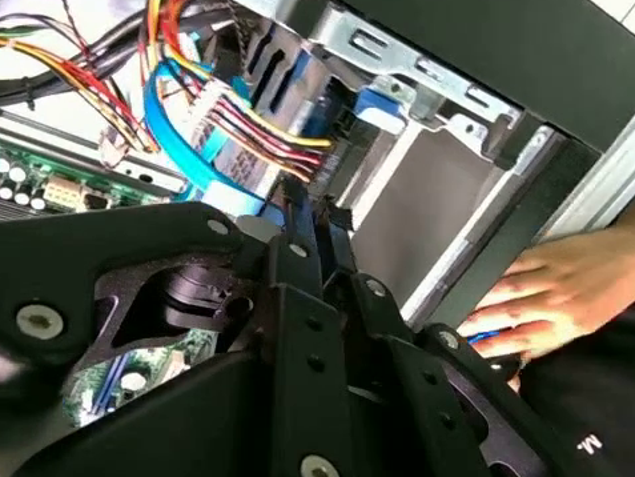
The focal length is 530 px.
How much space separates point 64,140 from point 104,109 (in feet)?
0.293

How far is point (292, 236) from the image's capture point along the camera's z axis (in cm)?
13.1

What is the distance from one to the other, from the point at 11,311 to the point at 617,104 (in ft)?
0.673

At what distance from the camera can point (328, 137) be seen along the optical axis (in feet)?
0.634

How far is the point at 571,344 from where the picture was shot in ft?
2.042

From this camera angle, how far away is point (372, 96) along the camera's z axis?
0.615 feet

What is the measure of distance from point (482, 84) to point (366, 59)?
43mm

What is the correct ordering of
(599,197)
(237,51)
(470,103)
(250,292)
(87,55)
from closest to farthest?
(250,292), (470,103), (87,55), (237,51), (599,197)

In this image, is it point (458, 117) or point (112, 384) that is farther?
point (112, 384)

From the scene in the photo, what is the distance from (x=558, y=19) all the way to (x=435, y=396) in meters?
0.138

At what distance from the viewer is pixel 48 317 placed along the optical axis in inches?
2.61

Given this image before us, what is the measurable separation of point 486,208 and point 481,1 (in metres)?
0.081

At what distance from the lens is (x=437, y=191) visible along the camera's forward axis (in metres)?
0.270

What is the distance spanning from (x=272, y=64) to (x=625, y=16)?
280mm

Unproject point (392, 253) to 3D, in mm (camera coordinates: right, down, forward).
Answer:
(40, 9, 292)

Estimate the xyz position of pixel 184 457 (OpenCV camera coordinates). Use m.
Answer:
(-0.017, 0.028, 0.064)

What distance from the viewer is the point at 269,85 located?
23.7cm

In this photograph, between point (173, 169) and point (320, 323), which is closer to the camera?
point (320, 323)

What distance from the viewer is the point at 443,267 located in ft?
0.745

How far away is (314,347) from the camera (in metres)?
0.086

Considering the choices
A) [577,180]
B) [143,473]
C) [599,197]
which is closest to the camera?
[143,473]

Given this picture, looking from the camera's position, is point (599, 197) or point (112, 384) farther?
point (599, 197)

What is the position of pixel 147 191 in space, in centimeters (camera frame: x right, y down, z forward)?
(-11.1, -3.1, 33.6)
